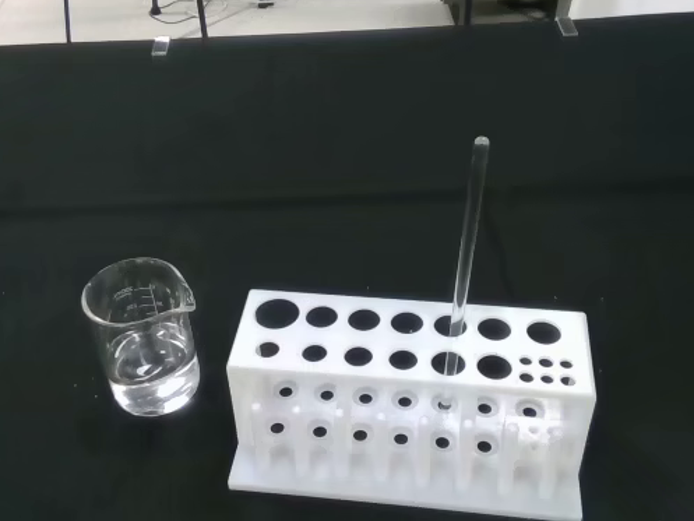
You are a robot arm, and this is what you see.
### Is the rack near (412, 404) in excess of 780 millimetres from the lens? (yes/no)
no

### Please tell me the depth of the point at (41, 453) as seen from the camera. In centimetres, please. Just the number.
60.2

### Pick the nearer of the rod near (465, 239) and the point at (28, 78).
rod near (465, 239)

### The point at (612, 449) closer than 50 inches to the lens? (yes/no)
yes

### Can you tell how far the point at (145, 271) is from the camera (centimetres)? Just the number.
60.9

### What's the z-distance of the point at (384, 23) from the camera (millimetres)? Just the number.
2667

